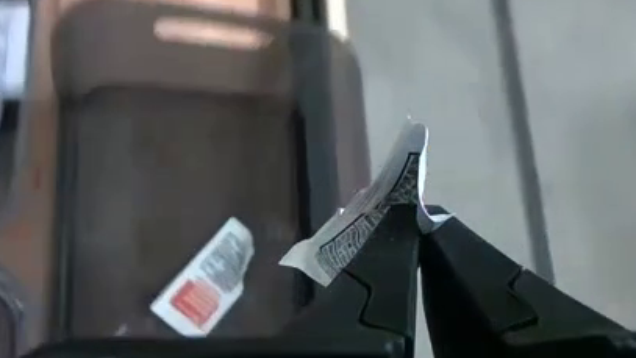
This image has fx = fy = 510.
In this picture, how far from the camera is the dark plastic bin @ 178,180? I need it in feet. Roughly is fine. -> about 1 foot
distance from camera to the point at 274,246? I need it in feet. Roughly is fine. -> about 1 foot
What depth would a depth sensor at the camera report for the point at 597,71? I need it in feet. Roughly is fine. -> about 6 feet
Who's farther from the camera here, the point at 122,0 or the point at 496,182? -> the point at 496,182
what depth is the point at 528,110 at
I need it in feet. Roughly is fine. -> about 6 feet
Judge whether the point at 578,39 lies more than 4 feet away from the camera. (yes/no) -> yes
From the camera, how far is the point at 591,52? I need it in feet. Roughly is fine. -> about 6 feet
